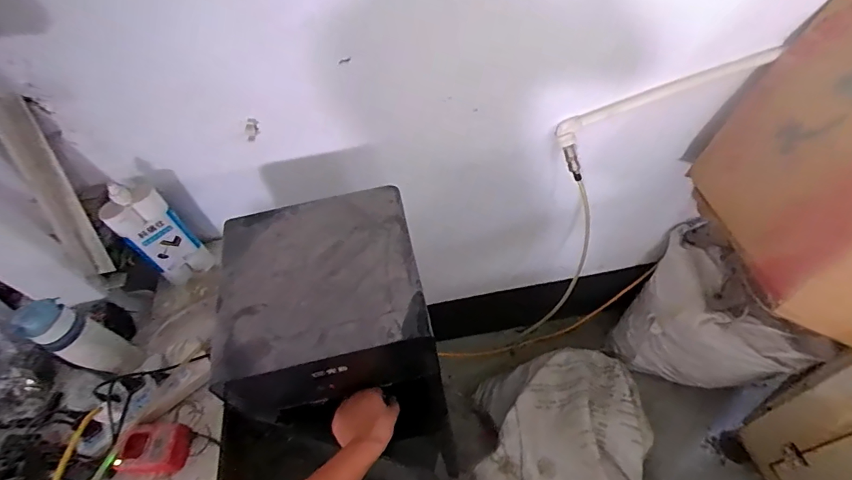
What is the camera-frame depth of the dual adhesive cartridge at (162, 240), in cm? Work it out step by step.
Edge pixels: (108, 183), (202, 270)
Physical size parallel to the image plane ≈ 25.4 cm
Size in pixels = √((202 - 108)² + (270 - 183)²) = 128 px
Focal length ≈ 450 px
Depth = focal length · physical size / size in pixels = 450 · 25.4 / 128 = 89.3 cm
